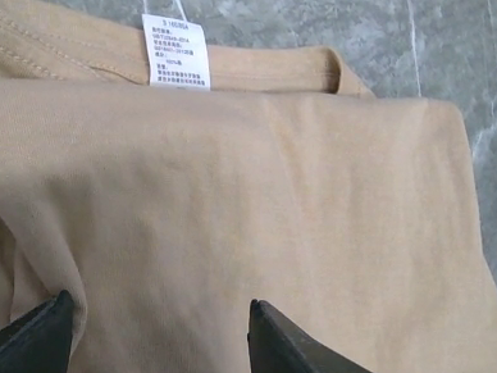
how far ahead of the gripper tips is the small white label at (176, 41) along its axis 11.7cm
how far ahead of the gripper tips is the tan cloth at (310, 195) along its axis 6.2cm
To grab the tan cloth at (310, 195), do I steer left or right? right
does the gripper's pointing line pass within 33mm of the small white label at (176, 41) yes
